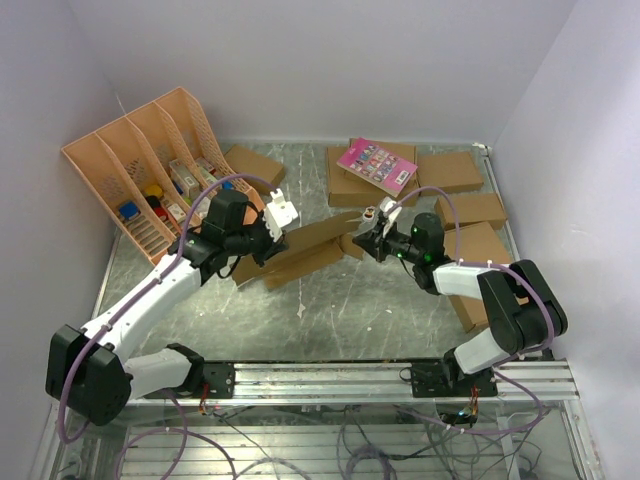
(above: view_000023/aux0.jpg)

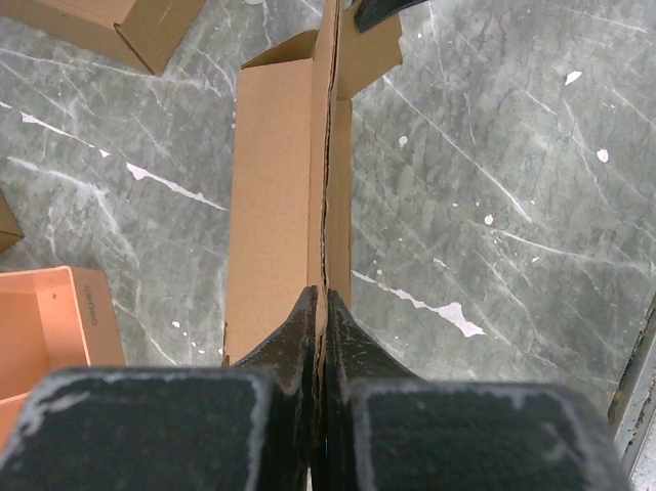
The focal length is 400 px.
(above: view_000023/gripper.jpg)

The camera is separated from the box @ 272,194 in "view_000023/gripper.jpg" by 23.5 cm.
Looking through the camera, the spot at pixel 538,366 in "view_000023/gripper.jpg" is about 29.9 cm away.
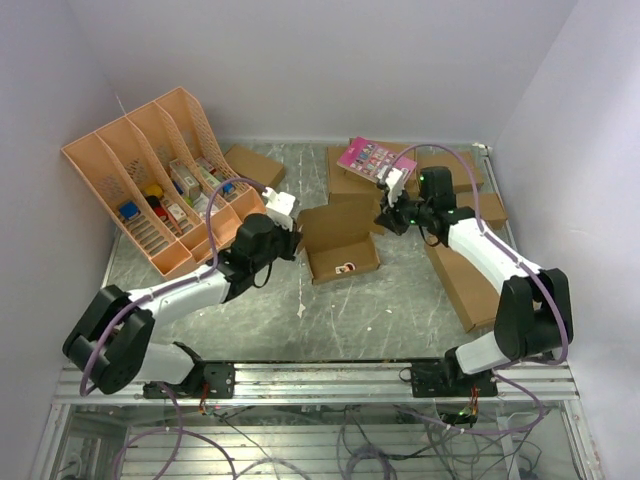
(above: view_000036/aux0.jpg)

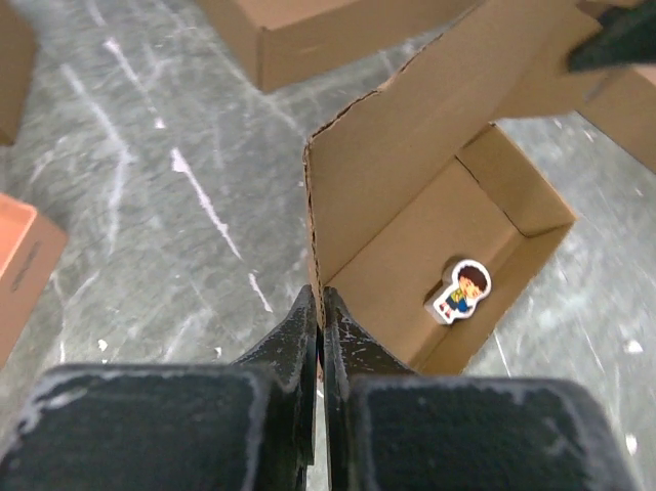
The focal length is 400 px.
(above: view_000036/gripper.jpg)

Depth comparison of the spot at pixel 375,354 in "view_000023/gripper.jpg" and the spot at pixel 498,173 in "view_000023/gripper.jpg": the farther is the spot at pixel 498,173 in "view_000023/gripper.jpg".
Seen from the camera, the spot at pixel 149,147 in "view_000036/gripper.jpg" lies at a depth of 29.6 cm.
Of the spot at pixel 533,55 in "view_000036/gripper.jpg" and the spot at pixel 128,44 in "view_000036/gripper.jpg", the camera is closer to the spot at pixel 533,55 in "view_000036/gripper.jpg".
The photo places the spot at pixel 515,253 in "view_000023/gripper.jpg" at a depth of 31.3 cm.
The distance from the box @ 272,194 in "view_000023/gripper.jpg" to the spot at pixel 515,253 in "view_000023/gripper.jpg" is 19.8 cm.
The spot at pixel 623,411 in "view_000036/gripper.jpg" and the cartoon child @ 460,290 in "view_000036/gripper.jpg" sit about 15.3 cm from each other.
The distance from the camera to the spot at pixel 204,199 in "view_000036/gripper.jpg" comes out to 29.1 cm.
